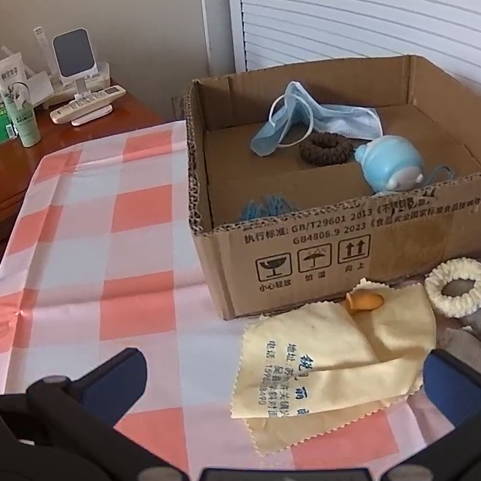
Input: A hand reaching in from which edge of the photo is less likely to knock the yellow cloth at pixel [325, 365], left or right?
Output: left
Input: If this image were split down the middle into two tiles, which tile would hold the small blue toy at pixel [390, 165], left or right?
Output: right
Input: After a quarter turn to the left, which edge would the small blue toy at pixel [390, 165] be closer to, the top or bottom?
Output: top
